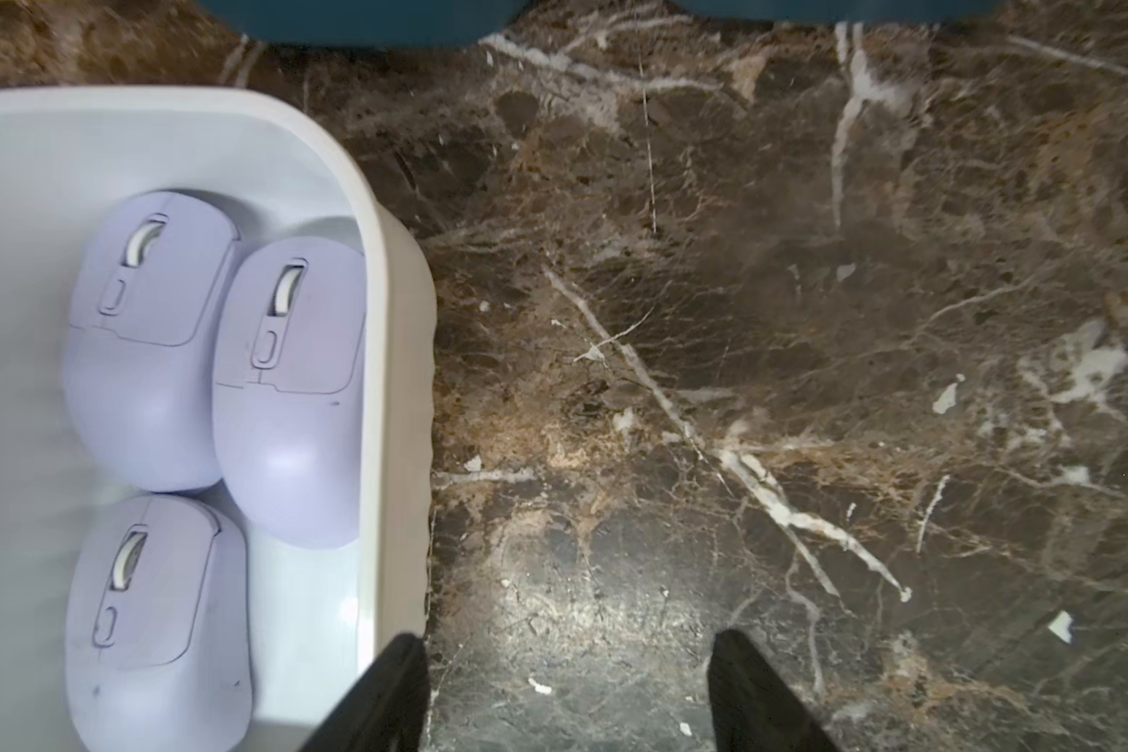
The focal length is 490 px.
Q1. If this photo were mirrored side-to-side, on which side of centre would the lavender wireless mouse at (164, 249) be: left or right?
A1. right

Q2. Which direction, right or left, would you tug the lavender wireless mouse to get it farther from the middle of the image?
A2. left

